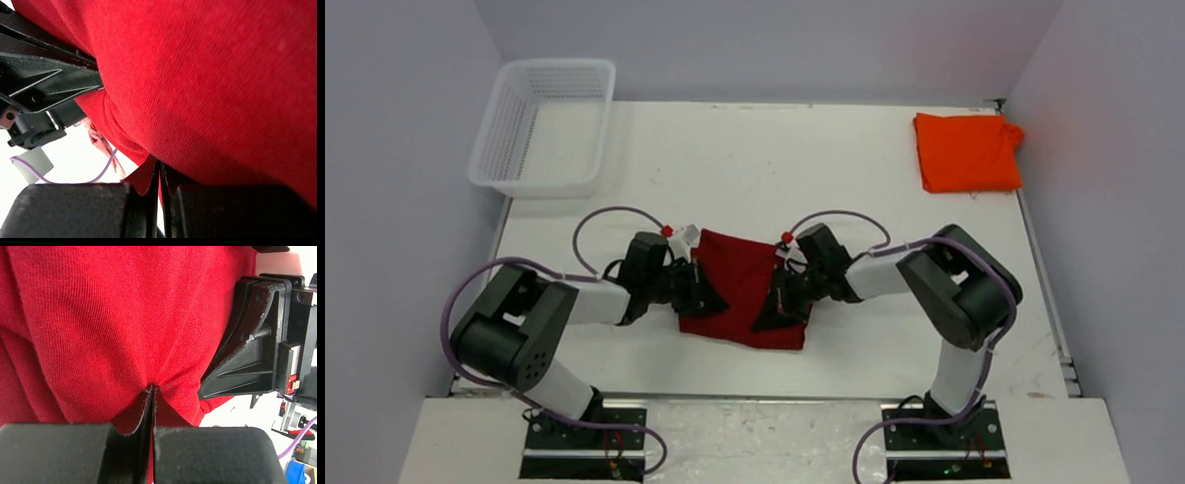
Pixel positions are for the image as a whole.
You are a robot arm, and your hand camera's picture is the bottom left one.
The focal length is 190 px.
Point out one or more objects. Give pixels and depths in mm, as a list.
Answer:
- red cloth [99, 320]: 92 mm

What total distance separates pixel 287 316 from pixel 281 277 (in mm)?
34

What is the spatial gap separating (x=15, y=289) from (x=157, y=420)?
0.080 meters

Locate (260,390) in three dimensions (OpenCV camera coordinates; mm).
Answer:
(97, 23, 188)

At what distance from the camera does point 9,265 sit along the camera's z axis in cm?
7.3

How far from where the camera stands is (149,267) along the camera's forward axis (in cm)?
10.9

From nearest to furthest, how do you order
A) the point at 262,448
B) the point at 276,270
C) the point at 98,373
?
1. the point at 262,448
2. the point at 98,373
3. the point at 276,270

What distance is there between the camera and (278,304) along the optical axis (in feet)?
0.470

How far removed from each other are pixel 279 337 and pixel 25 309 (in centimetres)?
17.0

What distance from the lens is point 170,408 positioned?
103mm

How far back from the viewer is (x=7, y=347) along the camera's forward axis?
8.5 cm

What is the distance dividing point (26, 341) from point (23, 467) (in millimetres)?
76

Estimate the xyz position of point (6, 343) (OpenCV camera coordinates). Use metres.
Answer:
(-0.069, -0.010, 0.085)

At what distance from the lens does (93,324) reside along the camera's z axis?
9.2 cm

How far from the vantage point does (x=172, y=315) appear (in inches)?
5.22

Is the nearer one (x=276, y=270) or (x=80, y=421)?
(x=80, y=421)

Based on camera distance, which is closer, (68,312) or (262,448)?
(262,448)

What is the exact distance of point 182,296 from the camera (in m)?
0.132
